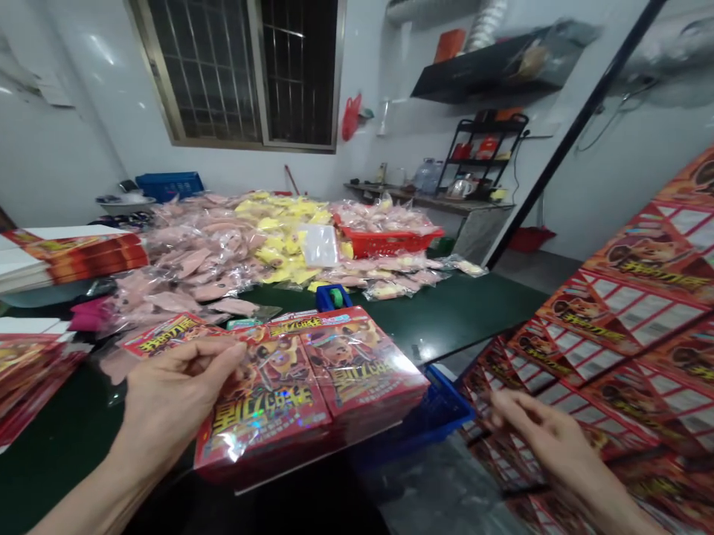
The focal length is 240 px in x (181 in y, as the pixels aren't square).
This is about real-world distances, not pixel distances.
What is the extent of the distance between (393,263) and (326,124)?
2.477 m

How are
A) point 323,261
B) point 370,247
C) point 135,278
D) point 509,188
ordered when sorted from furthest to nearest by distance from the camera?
point 509,188 → point 370,247 → point 323,261 → point 135,278

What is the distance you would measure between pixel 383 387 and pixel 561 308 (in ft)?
1.588

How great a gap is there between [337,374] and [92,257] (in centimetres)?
57.8

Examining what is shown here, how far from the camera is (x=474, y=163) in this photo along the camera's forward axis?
6.326 feet

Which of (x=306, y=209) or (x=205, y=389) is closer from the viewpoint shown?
(x=205, y=389)

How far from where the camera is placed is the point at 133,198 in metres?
1.040

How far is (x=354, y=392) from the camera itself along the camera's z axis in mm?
216

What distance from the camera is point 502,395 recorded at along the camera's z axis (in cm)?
27.9

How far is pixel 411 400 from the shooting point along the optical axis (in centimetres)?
24.6

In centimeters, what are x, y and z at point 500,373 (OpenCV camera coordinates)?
(40.0, 39.6, 70.3)

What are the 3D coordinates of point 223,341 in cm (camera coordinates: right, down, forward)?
(-12.3, 9.0, 20.6)

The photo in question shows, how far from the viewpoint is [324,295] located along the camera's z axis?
50.4cm

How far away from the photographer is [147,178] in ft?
4.301

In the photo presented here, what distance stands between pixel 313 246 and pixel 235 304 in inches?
11.89

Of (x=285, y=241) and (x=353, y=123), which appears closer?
(x=285, y=241)

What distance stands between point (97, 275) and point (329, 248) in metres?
0.534

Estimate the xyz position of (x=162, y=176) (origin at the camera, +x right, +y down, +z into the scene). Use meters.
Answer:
(-1.213, -0.757, 1.365)

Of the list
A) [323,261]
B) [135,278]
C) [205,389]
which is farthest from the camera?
[323,261]

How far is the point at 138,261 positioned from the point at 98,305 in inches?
5.53

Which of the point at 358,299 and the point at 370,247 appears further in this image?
the point at 370,247

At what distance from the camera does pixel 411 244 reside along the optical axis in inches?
32.23

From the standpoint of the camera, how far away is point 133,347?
1.040ft
